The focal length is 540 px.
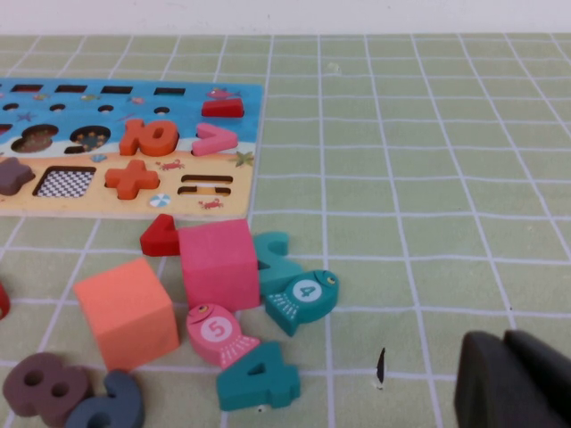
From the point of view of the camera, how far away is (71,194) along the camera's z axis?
1.150 ft

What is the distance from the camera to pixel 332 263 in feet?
1.001

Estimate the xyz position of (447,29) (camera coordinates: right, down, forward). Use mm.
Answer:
(178, -201, 572)

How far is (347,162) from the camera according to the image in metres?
0.382

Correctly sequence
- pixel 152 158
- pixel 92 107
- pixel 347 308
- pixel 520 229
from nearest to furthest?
pixel 347 308, pixel 520 229, pixel 152 158, pixel 92 107

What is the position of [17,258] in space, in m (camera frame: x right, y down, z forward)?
(-0.147, 0.021, 0.306)

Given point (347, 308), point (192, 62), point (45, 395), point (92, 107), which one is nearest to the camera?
point (45, 395)

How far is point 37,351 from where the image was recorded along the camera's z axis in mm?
262

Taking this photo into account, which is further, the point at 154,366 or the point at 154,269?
the point at 154,269

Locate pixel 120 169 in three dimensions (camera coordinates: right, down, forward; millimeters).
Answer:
(-104, -33, 357)

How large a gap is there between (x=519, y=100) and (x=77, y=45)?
411 millimetres

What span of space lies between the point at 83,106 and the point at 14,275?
18.6 cm

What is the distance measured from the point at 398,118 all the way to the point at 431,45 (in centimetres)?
15.5

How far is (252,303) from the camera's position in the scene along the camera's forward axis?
10.88 inches

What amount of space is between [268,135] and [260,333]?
186mm

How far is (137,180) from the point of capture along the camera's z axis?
0.348 metres

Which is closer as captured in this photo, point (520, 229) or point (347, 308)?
point (347, 308)

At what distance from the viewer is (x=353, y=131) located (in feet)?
1.357

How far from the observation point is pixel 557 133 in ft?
1.371

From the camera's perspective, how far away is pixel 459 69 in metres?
0.498

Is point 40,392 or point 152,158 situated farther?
point 152,158

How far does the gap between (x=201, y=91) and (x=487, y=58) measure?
0.276m

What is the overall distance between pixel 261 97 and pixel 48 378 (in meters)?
0.290
